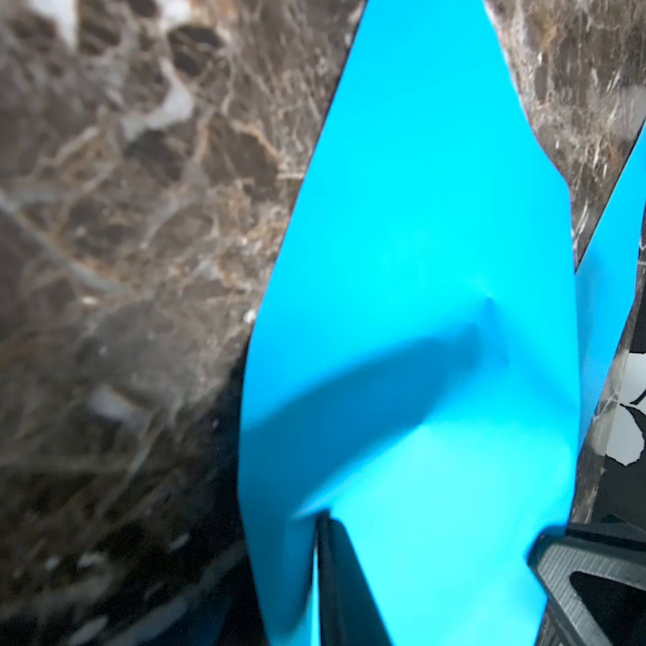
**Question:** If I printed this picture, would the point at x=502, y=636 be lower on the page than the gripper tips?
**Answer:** Yes.

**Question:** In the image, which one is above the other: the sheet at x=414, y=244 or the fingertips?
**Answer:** The sheet at x=414, y=244.

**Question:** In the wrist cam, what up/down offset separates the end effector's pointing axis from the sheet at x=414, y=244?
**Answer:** Up by 4.8 centimeters.

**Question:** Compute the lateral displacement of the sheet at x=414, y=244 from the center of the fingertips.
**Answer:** Right by 2.9 centimeters.

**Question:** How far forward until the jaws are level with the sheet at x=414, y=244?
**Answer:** 3.7 centimeters.

